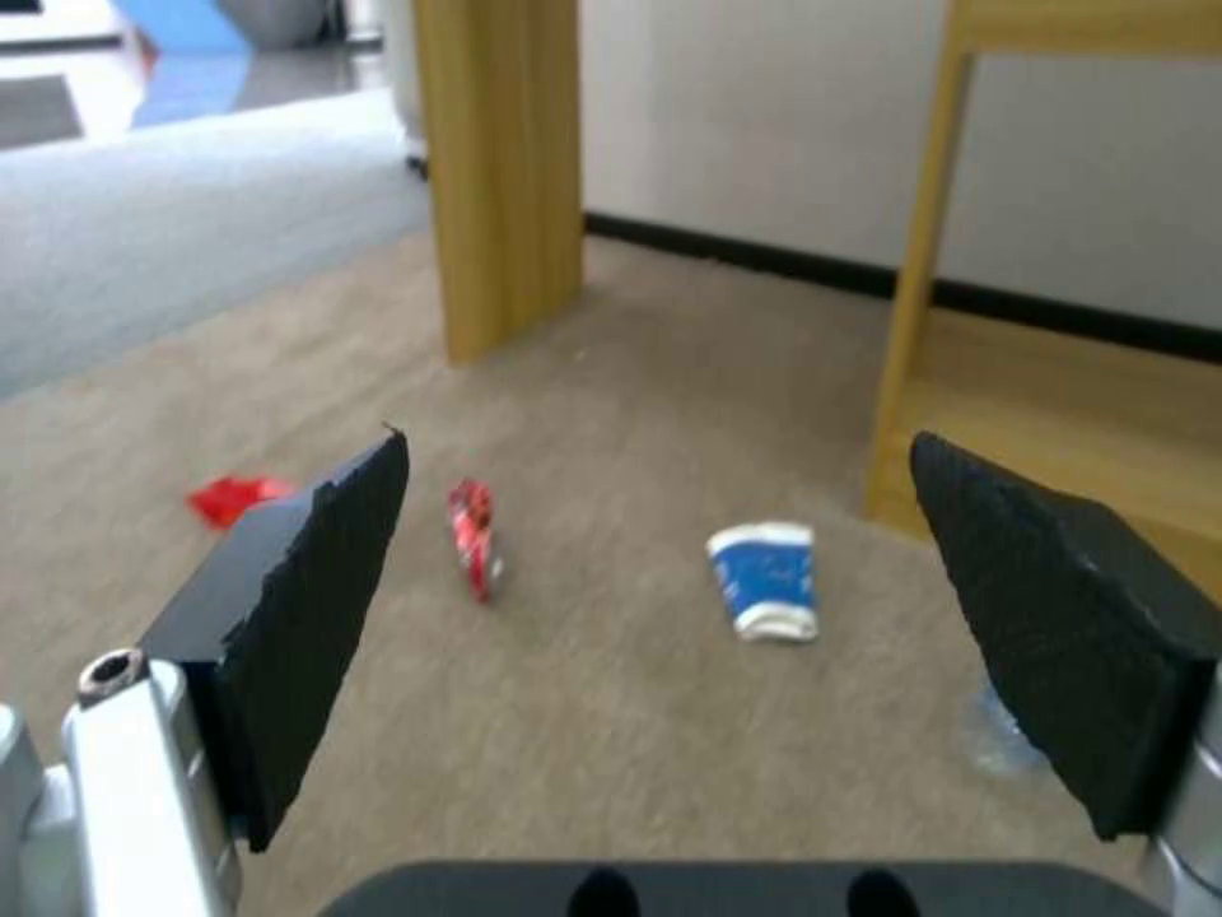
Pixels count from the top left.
<question>I'm curious how wide the cup is. Give it in m.</question>
<answer>0.095</answer>
<question>the depth at the small red wrapper? Give it in m.</question>
<answer>0.658</answer>
<question>depth from camera for the cup
Give it in m.</question>
<answer>0.615</answer>
<question>The cup and the small red wrapper: distance? Give it in m.</question>
<answer>0.312</answer>
